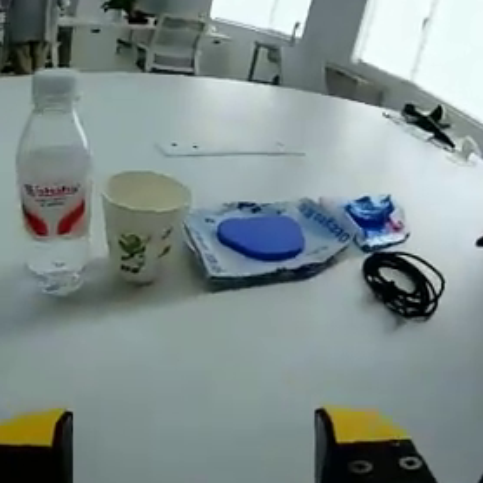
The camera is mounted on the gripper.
1. What's the real length of the paper cup, longest dimension?
A) 9.5cm B) 65.1cm C) 18.0cm D) 34.2cm
A
2. Find the distance between the paper cup and the camera.
A) 14.9cm B) 28.3cm
B
3. Width across the paper cup, please.
A) 23.0cm B) 5.8cm C) 11.6cm
B
